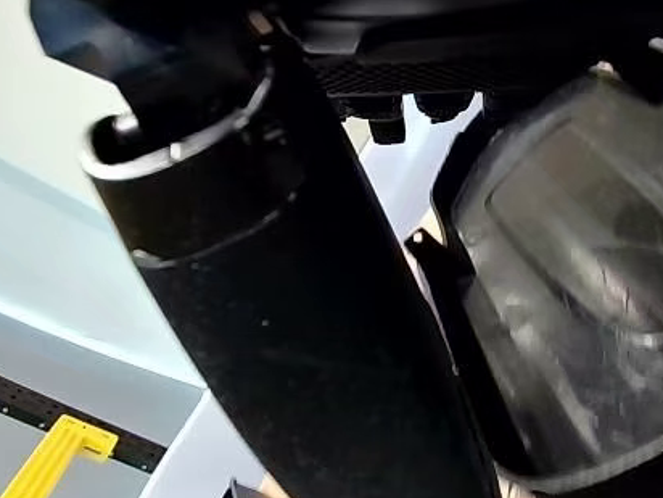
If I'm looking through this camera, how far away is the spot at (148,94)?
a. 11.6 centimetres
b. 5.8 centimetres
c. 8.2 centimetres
b.
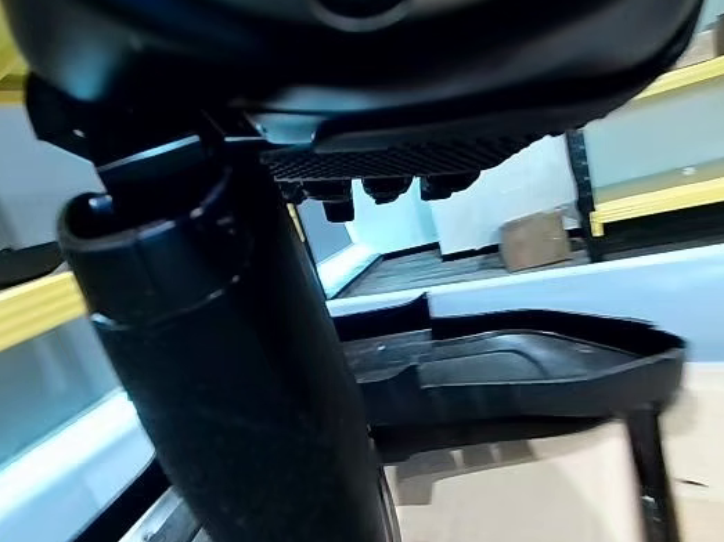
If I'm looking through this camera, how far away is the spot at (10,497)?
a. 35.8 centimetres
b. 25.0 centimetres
b.
